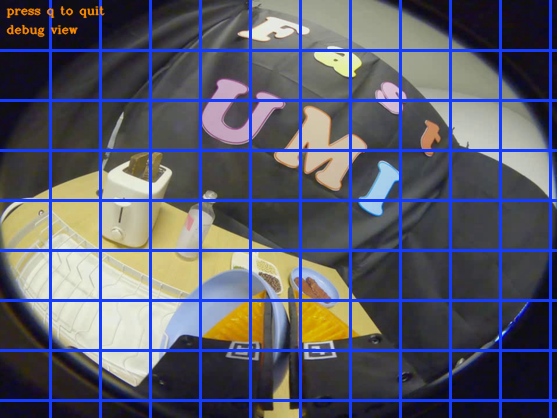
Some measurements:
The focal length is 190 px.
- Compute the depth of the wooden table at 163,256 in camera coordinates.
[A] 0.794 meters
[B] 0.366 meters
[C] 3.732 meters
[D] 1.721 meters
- [B] 0.366 meters
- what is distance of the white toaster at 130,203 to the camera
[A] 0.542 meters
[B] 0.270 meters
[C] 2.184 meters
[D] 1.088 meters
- [B] 0.270 meters
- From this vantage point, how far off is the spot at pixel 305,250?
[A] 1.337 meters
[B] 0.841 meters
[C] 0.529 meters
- [B] 0.841 meters
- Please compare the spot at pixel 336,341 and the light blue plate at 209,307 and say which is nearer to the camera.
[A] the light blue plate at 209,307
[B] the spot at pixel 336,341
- [B] the spot at pixel 336,341
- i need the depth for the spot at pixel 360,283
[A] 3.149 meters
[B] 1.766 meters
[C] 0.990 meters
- [C] 0.990 meters
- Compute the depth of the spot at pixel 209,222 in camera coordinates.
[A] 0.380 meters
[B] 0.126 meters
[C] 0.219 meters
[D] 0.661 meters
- [A] 0.380 meters
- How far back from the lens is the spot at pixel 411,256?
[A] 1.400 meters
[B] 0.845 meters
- [B] 0.845 meters
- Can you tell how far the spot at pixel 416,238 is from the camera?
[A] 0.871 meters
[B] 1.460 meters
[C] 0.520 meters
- [A] 0.871 meters
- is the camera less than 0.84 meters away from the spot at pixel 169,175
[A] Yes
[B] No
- [A] Yes
